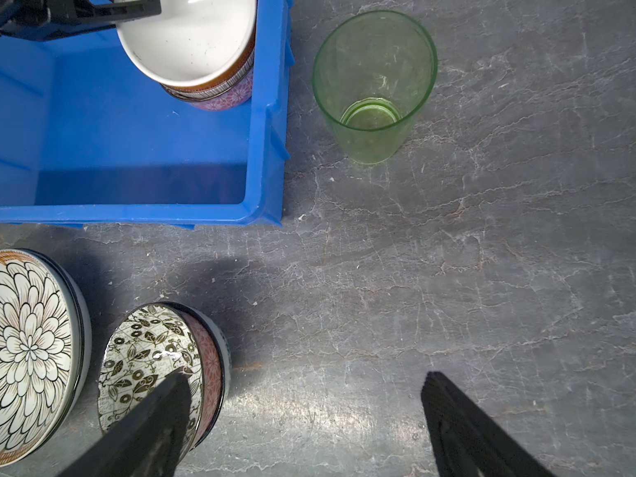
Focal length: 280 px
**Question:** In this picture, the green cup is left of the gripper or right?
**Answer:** right

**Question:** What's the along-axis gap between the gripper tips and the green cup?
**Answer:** 9.4 inches

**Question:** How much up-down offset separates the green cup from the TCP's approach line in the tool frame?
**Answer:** up by 2.7 inches

